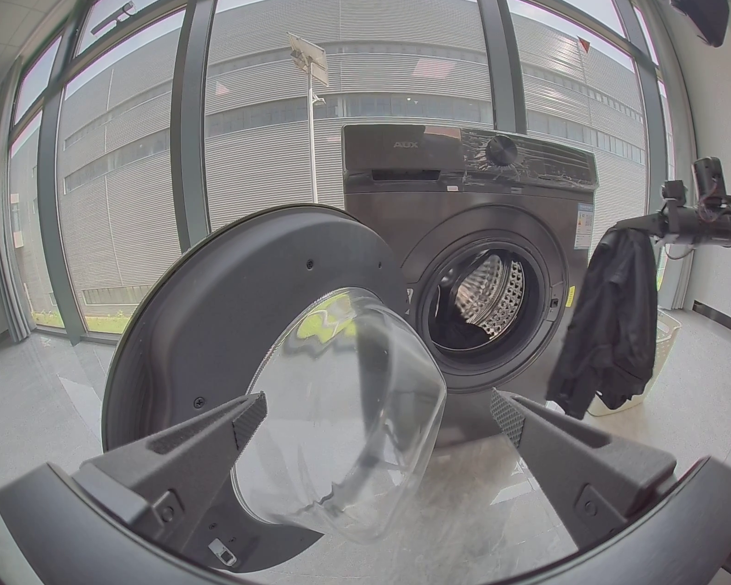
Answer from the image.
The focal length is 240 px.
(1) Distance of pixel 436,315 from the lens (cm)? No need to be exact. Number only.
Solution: 59
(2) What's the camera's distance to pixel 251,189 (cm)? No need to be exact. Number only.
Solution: 98
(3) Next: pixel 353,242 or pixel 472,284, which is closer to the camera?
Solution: pixel 353,242
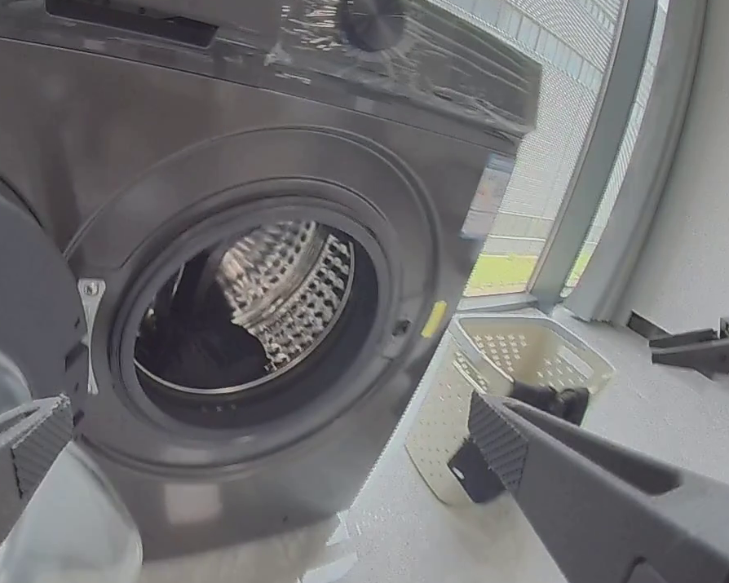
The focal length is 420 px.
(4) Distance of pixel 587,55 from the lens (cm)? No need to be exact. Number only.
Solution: 165
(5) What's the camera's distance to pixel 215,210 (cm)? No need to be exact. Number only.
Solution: 34
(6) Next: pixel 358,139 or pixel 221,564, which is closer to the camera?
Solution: pixel 358,139
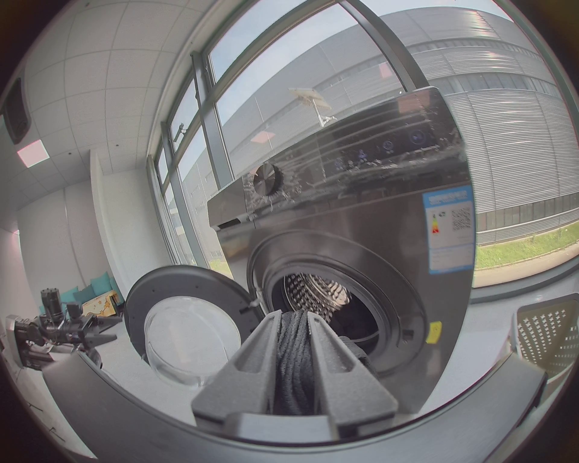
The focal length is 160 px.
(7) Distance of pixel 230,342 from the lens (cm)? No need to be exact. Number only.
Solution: 38
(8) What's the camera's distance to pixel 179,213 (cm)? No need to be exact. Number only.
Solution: 232
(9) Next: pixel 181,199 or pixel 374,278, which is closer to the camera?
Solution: pixel 374,278
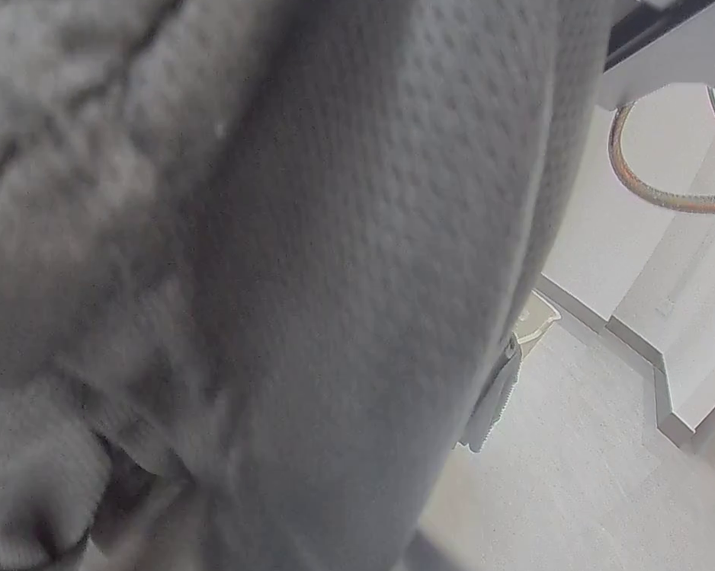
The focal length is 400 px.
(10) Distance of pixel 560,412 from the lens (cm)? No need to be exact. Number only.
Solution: 125
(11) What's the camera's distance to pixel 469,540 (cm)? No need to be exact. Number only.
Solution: 67
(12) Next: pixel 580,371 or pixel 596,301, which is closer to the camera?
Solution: pixel 580,371
